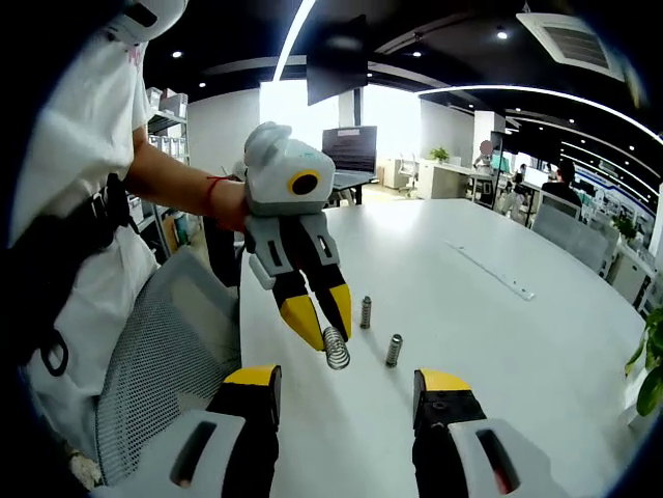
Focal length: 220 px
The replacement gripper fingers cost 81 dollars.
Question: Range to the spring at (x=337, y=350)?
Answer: approx. 15.4 cm

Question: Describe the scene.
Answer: A person in a white top holds a grey gripper with yellow-tipped fingers over a white table, gripping a small metal coil. Two more coils stand on the table, and another pair of yellow-tipped fingers shows at the bottom edge. Behind is an office with desks, a laptop, plants and bright ceiling lights.

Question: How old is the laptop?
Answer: Can't tell from the photo.

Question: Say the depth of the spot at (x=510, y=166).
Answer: approx. 293.4 cm

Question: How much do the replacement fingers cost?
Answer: 81 dollars.

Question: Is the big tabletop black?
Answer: No, the big tabletop is white.

